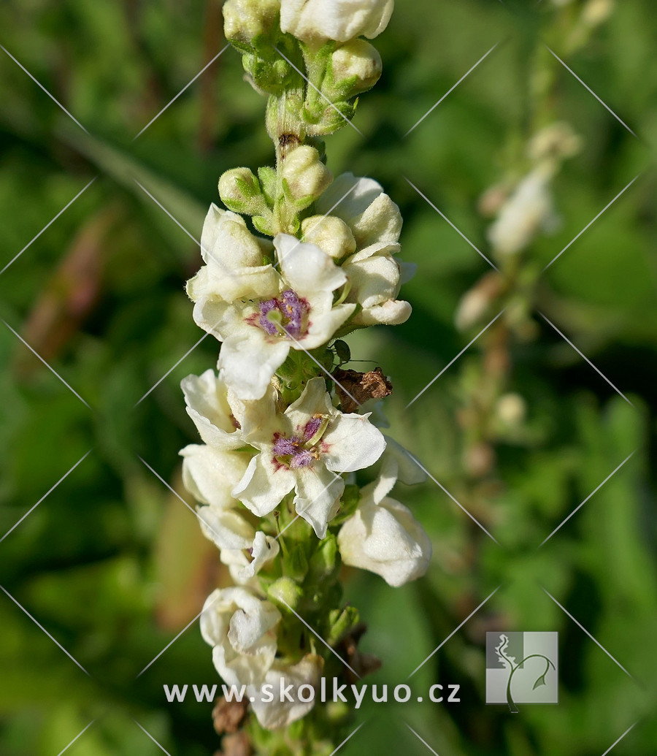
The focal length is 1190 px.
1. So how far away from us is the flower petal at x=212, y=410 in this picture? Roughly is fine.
19 centimeters
